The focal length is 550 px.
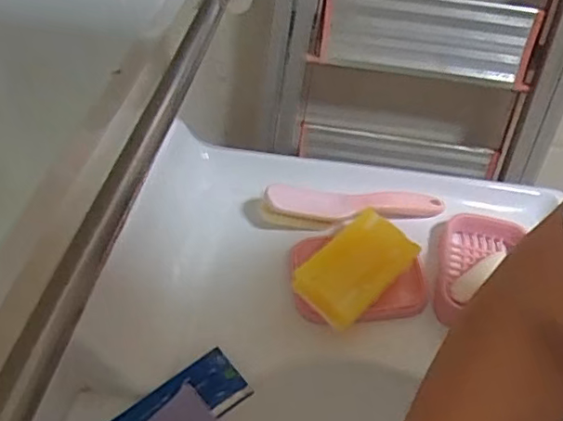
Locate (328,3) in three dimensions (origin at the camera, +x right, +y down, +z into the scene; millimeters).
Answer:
(66, -290, 775)

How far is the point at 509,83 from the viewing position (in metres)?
0.821

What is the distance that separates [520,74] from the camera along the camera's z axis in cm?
80.9

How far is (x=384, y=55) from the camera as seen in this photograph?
2.678 feet

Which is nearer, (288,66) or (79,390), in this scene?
(79,390)

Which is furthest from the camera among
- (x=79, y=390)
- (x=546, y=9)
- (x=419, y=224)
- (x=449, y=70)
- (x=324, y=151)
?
(x=324, y=151)

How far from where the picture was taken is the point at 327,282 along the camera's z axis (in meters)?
0.493

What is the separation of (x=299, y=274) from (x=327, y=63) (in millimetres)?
447

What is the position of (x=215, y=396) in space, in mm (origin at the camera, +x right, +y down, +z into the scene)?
(-53, 150, 445)

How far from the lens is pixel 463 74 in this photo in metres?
0.828

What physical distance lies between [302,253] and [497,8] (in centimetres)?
47.3

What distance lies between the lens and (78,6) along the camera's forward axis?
0.253 meters

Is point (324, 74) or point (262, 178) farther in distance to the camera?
point (324, 74)

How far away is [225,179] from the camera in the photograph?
610 millimetres

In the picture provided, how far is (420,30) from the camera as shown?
0.790 m

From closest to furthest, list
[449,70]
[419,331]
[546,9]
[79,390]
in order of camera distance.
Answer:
1. [79,390]
2. [419,331]
3. [546,9]
4. [449,70]

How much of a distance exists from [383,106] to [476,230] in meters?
0.422

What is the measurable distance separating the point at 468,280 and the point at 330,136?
0.457 metres

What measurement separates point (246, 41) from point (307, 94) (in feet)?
0.496

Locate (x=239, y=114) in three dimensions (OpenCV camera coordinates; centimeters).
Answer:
(-7.7, -17.5, 101.2)

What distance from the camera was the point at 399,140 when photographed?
3.102 ft

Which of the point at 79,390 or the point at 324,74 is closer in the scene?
the point at 79,390
